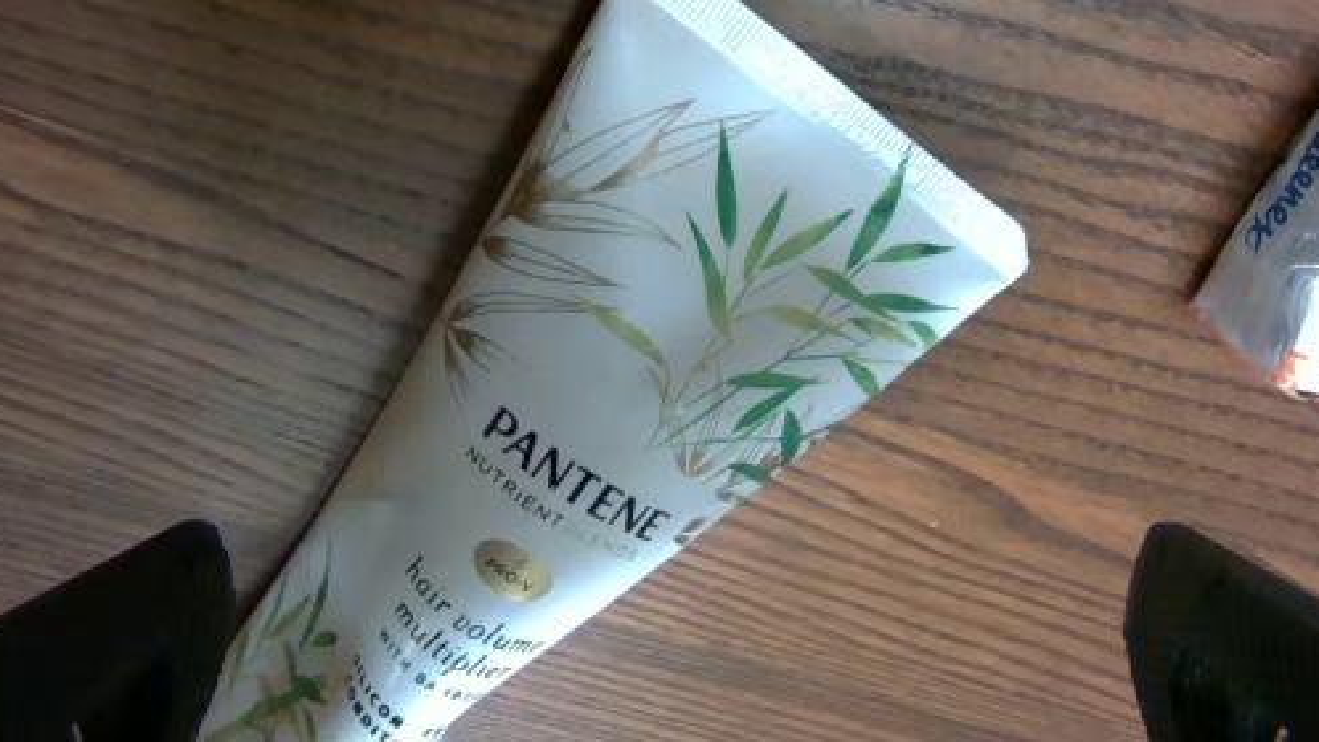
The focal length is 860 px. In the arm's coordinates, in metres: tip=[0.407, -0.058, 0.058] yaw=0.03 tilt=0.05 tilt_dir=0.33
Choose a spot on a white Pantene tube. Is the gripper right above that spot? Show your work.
White Pantene tube: pixel (732, 255)
Going straight down, the gripper lands at: (645, 403)
Gap right in the image ≈ 0.013 m
Gap up in the image ≈ 0.019 m
Image right, in the arm's axes = (cos(yaw), sin(yaw)) = (cos(0.03), sin(0.03)) = (1.000, 0.030)
Image up, in the arm's axes = (-sin(yaw), cos(yaw)) = (-0.030, 1.000)
Move = gap right × image right + gap up × image up = 0.013 × (1.000, 0.030) + 0.019 × (-0.030, 1.000) = (0.012, 0.019) m
Goal = tip + move = (0.407, -0.058) + (0.012, 0.019) = (0.419, -0.039) m
Distance to move = √(0.012² + 0.019²) = 0.022 m
Lined up (within 0.02 m)? 0.022 ≥ 0.02, so no
